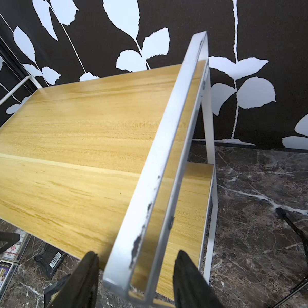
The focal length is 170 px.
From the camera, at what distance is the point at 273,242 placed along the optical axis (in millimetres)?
366

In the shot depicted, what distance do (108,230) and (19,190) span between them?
0.106m

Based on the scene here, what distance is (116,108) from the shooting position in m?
0.180

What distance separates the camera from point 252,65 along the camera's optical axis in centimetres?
37.6

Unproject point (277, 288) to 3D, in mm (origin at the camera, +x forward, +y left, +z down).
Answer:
(326, -214, 220)

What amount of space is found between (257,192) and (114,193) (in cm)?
41.3

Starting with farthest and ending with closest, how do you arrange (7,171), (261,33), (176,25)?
1. (176,25)
2. (261,33)
3. (7,171)

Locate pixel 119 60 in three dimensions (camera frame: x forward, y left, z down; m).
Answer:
(0.458, 0.093, -0.231)

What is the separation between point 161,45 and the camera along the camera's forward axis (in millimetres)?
396

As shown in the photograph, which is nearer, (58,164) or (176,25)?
(58,164)

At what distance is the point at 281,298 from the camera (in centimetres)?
31.8

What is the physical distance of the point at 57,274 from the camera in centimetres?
41.6

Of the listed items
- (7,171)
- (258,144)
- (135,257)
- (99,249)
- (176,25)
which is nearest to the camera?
(135,257)

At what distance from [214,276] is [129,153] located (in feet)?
1.120

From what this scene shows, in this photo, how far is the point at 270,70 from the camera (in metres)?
0.371

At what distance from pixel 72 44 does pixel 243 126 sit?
1.682 ft

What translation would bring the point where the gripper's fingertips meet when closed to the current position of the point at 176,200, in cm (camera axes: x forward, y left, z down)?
(1.6, -2.4, -2.6)

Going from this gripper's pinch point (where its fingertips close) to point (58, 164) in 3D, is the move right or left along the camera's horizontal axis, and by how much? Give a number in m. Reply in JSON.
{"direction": "left", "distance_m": 0.079}

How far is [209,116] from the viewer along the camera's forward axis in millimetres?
243

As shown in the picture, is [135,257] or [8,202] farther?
[8,202]

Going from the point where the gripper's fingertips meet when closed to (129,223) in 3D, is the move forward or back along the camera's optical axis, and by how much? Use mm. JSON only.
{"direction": "back", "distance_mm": 17}

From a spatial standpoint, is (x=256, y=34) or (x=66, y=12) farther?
(x=66, y=12)

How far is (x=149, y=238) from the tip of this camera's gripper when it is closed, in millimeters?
13

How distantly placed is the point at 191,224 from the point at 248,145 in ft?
1.168

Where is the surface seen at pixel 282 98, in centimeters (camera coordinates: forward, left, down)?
(40.4, -26.8, -10.9)

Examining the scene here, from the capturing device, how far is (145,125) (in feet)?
0.493

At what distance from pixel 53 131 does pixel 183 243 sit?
8.67 inches
